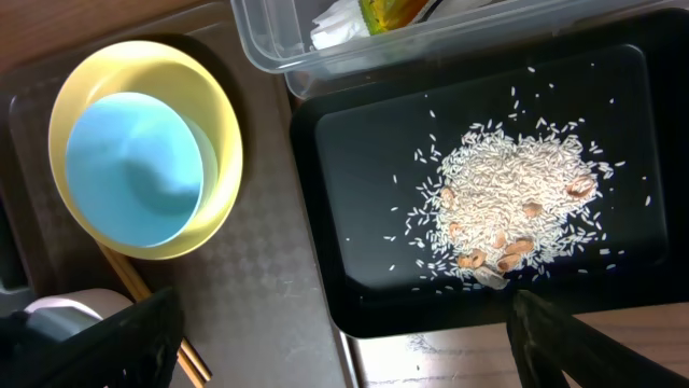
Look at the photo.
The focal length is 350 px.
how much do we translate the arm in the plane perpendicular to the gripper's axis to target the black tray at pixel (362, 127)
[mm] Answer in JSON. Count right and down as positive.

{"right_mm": 16, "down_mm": -1}

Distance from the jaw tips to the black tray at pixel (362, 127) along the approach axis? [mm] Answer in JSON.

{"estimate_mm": 209}

